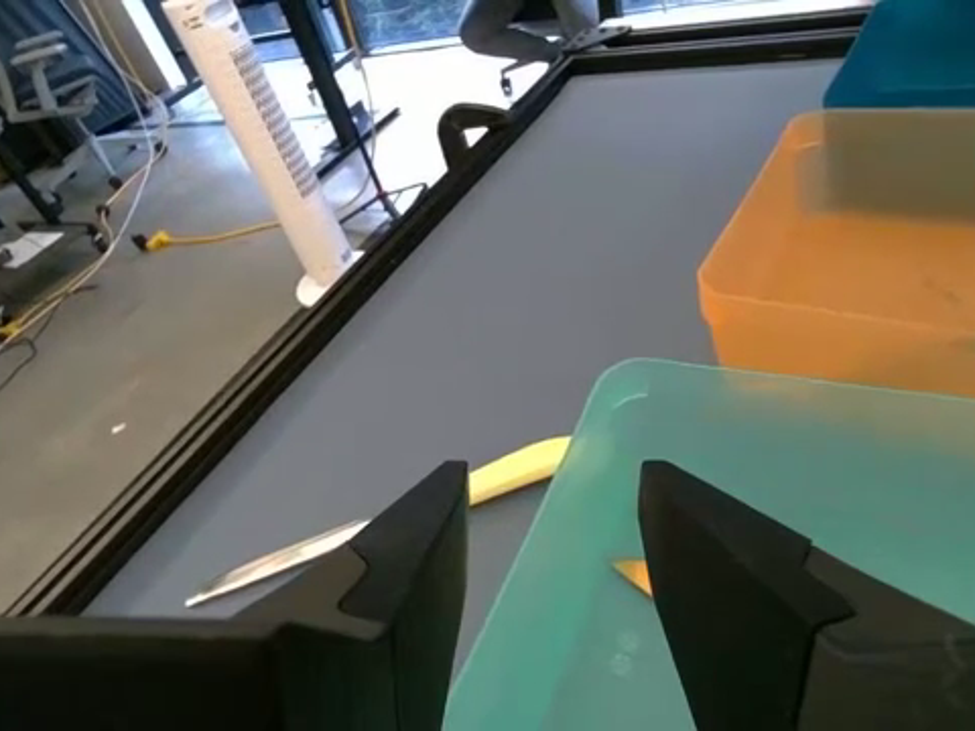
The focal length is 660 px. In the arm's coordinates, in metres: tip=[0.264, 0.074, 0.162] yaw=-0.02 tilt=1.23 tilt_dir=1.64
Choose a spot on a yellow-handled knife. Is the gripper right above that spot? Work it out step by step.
Yellow-handled knife: at (529, 466)
Where the gripper would land: below the image
Gap right in the image ≈ -0.029 m
Gap up in the image ≈ 0.144 m
Image right, in the arm's axes = (cos(yaw), sin(yaw)) = (cos(-0.02), sin(-0.02)) = (1.000, -0.020)
Image up, in the arm's axes = (-sin(yaw), cos(yaw)) = (0.020, 1.000)
Move = gap right * image right + gap up * image up = -0.029 * (1.000, -0.020) + 0.144 * (0.020, 1.000) = (-0.026, 0.145) m
New position = tip + move = (0.264, 0.074) + (-0.026, 0.145) = (0.238, 0.219) m
Length of the move = sqrt((-0.026)^2 + 0.145^2) = 0.147 m
Lined up (within 0.02 m)? 0.147 >= 0.02, so no
